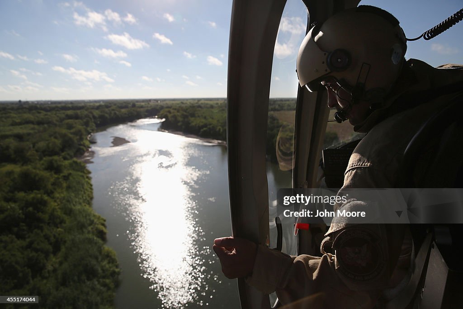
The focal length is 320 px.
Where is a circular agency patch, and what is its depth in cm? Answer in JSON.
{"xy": [359, 254], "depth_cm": 60.1}
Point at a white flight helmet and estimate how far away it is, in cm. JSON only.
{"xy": [354, 53], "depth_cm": 74.1}
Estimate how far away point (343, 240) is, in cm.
60.6
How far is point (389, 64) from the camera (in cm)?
73.7
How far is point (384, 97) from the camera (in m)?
0.74
